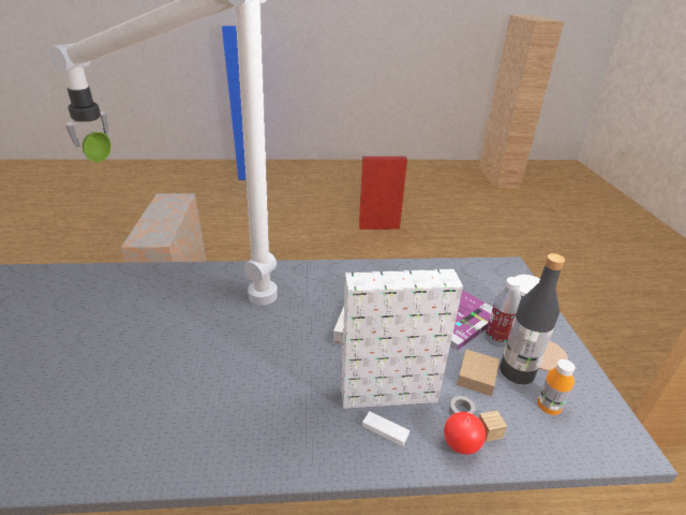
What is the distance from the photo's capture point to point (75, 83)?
3.601 ft

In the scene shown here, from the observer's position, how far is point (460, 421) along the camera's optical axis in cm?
80.0

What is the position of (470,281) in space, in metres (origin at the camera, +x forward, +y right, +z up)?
(1.272, 0.363, -0.069)

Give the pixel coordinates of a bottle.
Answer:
[503,313]

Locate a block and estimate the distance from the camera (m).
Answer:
(386, 428), 0.842 m

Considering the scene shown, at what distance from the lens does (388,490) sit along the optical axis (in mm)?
766

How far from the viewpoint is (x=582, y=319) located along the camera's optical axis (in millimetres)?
2485

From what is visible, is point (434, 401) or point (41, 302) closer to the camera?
point (434, 401)

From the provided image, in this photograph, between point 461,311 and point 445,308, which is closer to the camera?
point 445,308

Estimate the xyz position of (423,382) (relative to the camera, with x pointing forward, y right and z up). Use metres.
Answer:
(0.876, 0.159, -0.246)

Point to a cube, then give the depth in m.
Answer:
(493, 425), 0.829 m

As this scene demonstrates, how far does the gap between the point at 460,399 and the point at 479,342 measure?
0.205 metres

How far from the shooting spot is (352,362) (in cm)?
82.5

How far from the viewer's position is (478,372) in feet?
3.089

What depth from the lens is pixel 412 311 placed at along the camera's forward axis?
771mm

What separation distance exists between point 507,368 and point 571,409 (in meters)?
0.142

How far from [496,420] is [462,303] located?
370 mm

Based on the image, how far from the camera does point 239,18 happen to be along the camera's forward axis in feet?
2.628

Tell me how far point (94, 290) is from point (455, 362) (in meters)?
0.949

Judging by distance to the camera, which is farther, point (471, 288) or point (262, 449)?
point (471, 288)
